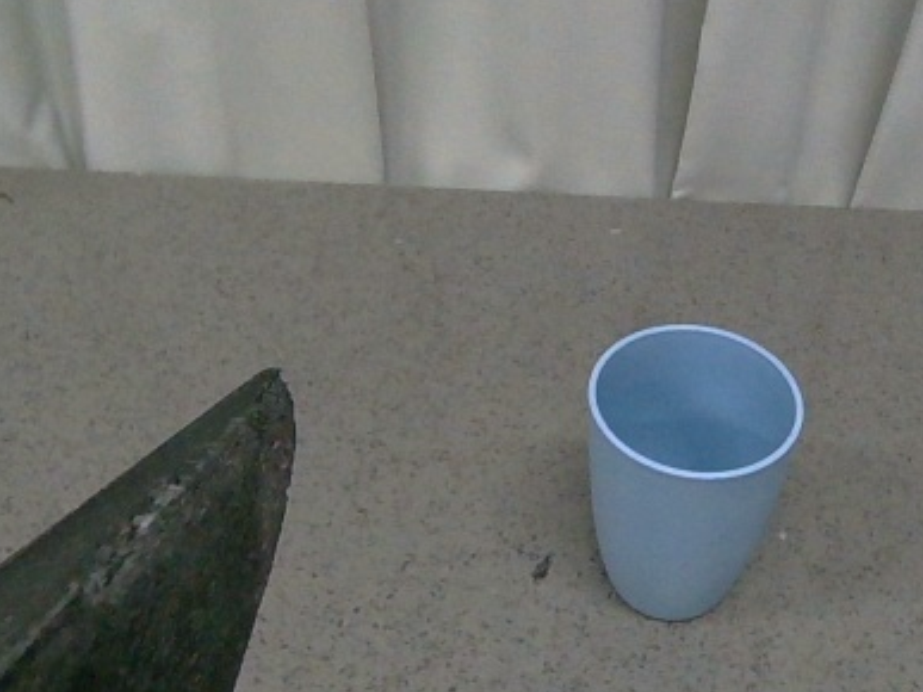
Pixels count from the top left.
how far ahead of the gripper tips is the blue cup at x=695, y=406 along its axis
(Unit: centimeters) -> 23.1 cm
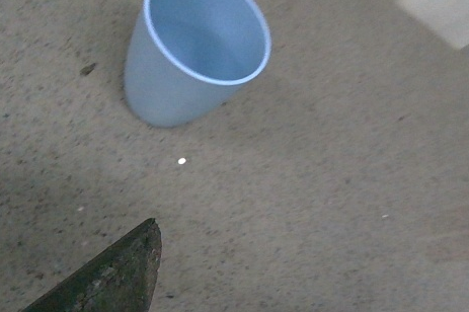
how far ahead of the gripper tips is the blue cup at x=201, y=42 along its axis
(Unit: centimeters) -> 22.3 cm
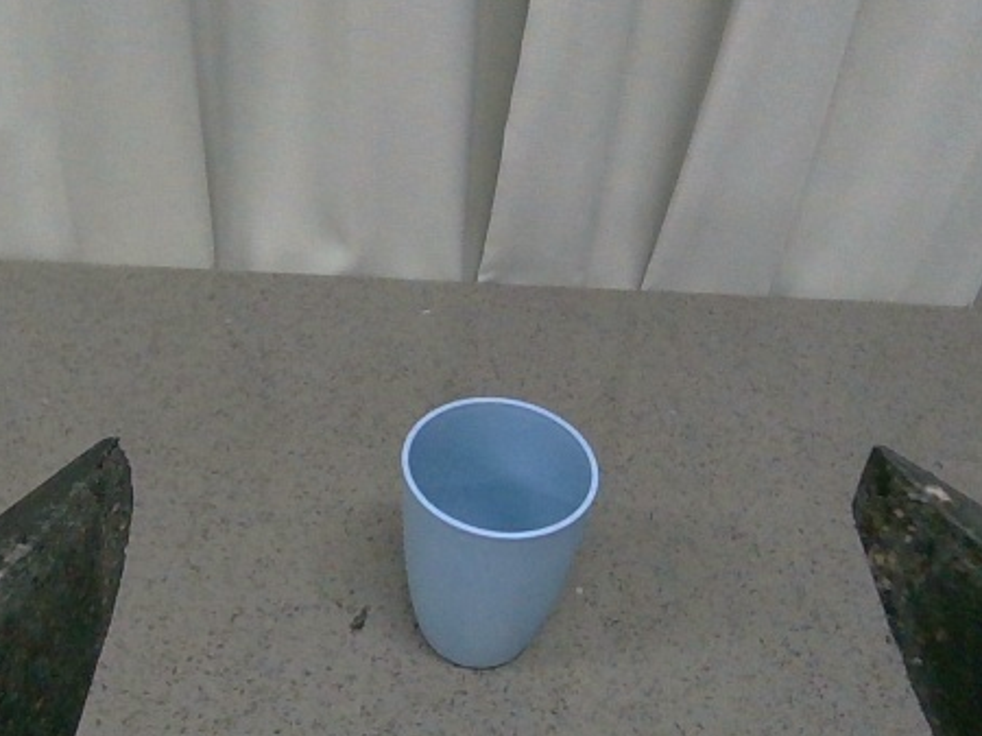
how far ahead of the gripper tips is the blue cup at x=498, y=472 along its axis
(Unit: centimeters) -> 23.1 cm
